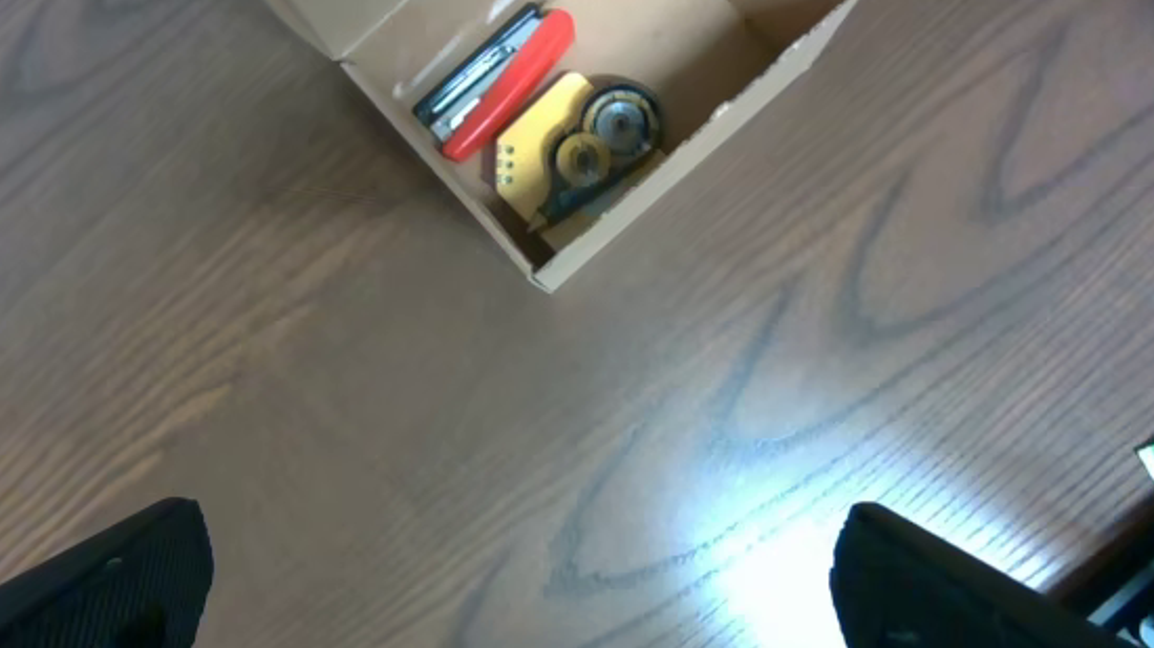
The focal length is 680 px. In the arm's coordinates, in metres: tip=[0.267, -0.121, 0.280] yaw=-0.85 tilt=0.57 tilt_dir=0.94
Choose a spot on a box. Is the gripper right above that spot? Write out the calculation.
Box: pixel (708, 1)
Spot straight below the gripper: (585, 409)
Offset right in the image ~ 0.071 m
Offset up in the image ~ 0.231 m
Image right, in the arm's axes = (cos(yaw), sin(yaw)) = (cos(-0.85), sin(-0.85)) = (0.660, -0.751)
Image up, in the arm's axes = (-sin(yaw), cos(yaw)) = (0.751, 0.660)
Move = offset right * image right + offset up * image up = 0.071 * (0.660, -0.751) + 0.231 * (0.751, 0.660) = (0.220, 0.099) m
New position = tip + move = (0.267, -0.121) + (0.220, 0.099) = (0.487, -0.022) m
Distance to move = sqrt(0.220**2 + 0.099**2) = 0.241 m
Lined up (within 0.02 m)? 0.241 >= 0.02, so no
